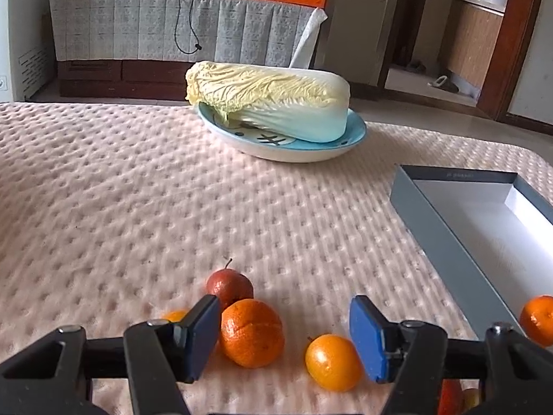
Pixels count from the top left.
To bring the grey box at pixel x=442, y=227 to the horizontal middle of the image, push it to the left.
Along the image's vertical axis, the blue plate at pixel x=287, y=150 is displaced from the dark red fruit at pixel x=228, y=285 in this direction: up.
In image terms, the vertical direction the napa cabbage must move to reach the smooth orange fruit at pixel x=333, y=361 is down.
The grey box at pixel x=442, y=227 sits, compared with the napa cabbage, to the right in the photo.
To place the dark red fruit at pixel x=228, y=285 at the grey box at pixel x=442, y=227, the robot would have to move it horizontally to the right in the image.
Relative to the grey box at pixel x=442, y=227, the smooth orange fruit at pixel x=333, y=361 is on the left in the image.
